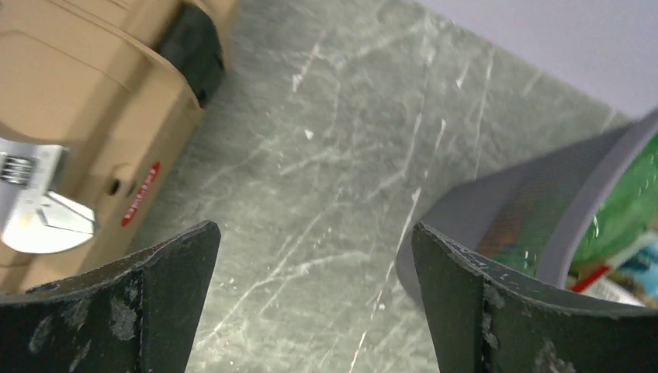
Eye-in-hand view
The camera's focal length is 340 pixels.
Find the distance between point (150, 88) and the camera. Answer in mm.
~262 mm.
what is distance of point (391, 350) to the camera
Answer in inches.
~18.0 in.
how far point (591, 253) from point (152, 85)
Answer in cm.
~35.1 cm.
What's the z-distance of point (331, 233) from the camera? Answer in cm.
~46.2 cm.
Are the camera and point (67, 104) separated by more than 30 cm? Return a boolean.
False
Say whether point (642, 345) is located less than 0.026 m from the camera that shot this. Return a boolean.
False
